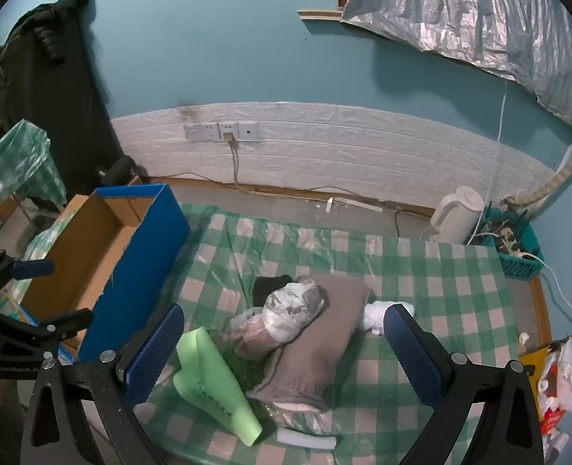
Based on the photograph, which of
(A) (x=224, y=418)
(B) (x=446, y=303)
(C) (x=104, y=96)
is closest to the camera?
(A) (x=224, y=418)

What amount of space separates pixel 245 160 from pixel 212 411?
912mm

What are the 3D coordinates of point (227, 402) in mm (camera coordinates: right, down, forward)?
(-66, 193, 220)

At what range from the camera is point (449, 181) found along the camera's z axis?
773 mm

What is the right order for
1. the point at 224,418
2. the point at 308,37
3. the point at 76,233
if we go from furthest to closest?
the point at 308,37 > the point at 76,233 > the point at 224,418

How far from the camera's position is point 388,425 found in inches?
8.44

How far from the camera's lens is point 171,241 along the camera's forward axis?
1.250 ft

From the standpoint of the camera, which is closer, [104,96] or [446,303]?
[446,303]

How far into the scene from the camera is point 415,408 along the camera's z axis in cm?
22.5

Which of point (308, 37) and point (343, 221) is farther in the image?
point (343, 221)

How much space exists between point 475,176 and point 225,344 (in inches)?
38.87

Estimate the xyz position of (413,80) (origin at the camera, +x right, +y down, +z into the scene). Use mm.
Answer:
(390, -465, 556)

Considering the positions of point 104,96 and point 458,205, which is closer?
point 458,205

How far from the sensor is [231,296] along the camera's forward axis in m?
0.35

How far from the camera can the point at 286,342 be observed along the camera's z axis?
0.26 meters

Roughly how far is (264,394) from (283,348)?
6.6 centimetres

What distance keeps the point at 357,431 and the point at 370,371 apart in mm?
87

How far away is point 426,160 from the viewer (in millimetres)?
748

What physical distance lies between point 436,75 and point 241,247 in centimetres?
74.2

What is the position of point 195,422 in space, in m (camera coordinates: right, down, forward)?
(-0.114, 0.240, 0.220)

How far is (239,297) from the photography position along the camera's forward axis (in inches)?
13.77

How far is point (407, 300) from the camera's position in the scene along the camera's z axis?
33.6cm

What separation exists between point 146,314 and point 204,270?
0.394ft
